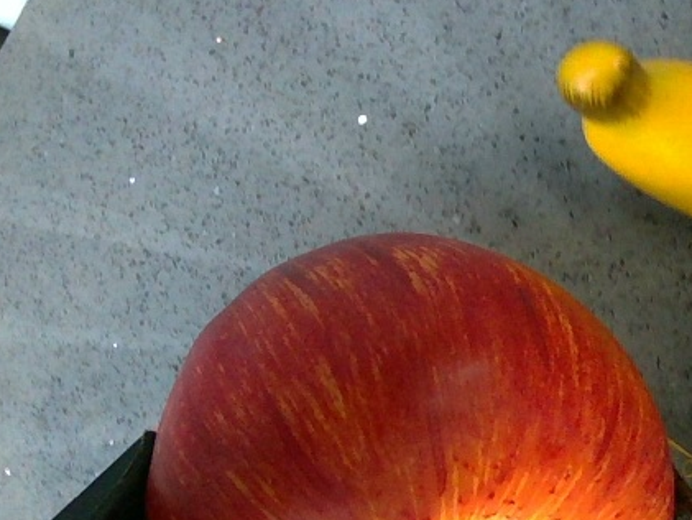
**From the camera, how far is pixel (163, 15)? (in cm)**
That's 34.3cm.

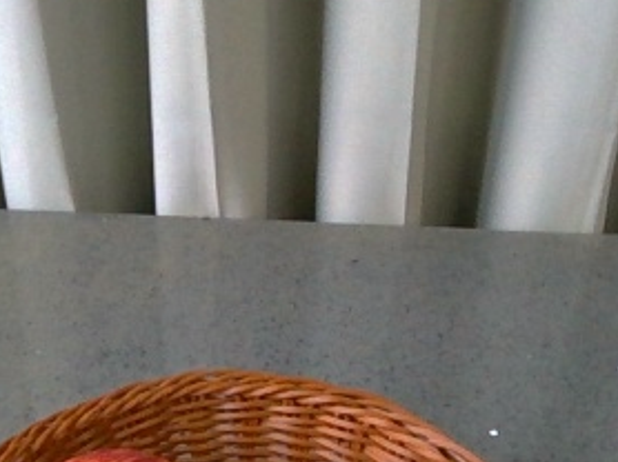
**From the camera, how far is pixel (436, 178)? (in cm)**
That's 69.6cm.

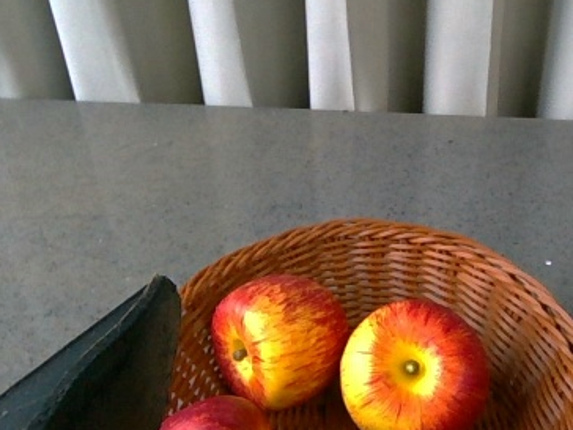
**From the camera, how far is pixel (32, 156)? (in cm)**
That's 66.0cm.

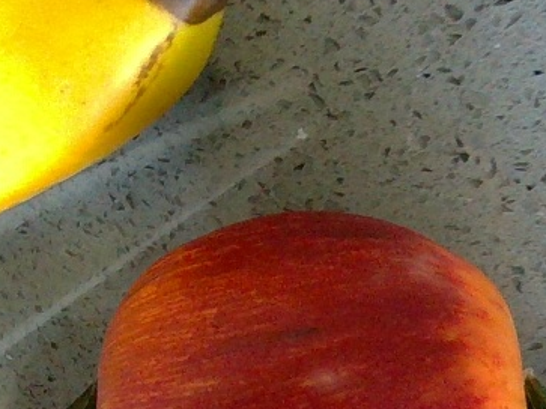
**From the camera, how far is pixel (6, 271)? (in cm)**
That's 16.6cm.

